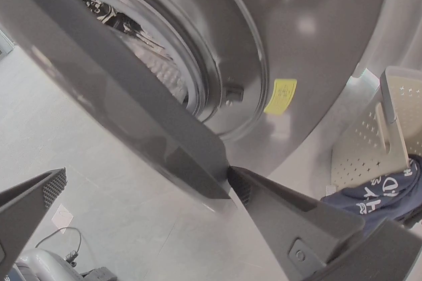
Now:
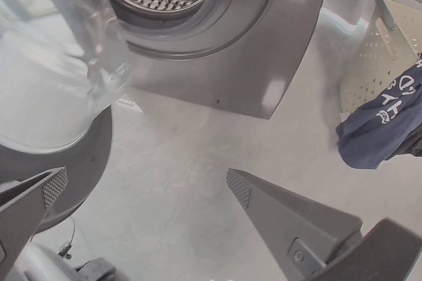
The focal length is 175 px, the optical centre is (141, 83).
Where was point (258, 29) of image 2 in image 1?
[235, 142]
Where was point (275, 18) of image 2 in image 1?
[252, 141]
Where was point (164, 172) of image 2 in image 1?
[148, 226]
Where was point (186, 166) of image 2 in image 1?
[168, 223]
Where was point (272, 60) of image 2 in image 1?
[250, 161]
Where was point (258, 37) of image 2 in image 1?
[236, 147]
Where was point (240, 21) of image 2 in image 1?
[218, 133]
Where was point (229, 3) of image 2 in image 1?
[207, 119]
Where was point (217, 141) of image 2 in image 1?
[200, 203]
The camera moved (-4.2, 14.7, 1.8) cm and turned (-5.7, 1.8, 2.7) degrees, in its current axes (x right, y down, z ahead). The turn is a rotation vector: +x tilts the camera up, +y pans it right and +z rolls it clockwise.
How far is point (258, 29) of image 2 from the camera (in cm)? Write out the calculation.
Same point in image 1: (235, 142)
Lens distortion: too large to triangulate
Depth ≈ 23.9 cm
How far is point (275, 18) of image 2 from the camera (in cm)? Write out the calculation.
Same point in image 1: (252, 141)
Lens distortion: too large to triangulate
Depth ≈ 20.7 cm
